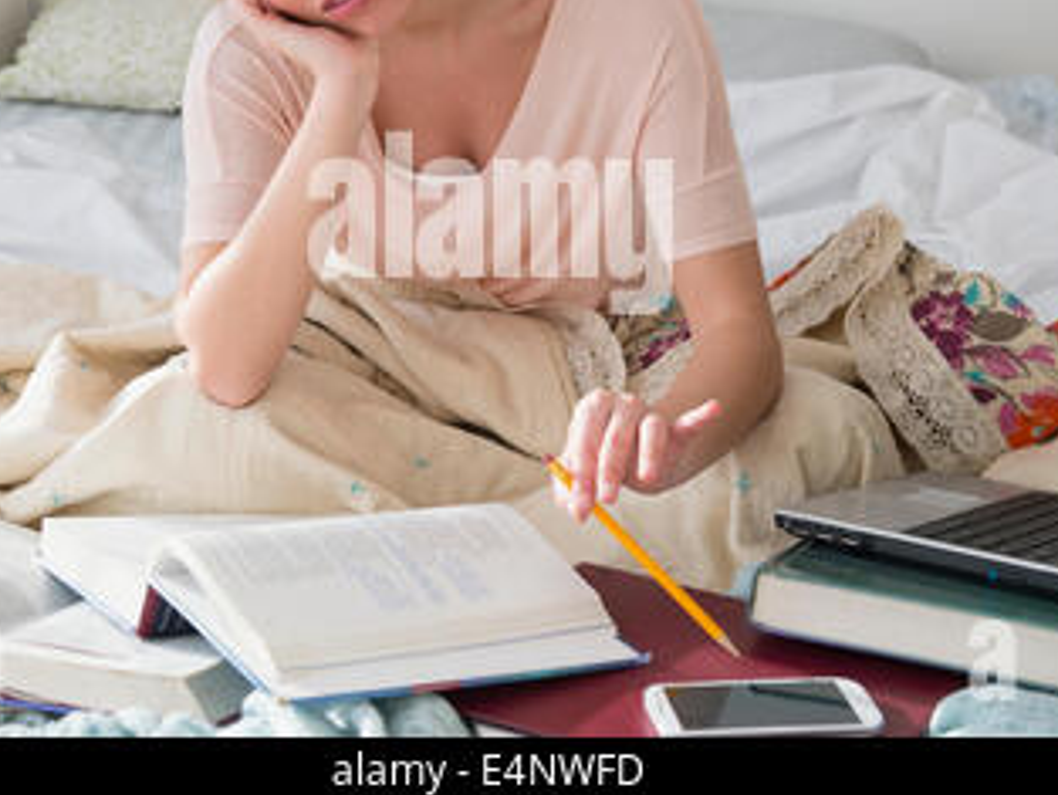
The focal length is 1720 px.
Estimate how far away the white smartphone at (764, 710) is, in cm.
85.9
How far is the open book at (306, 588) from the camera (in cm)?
93.0
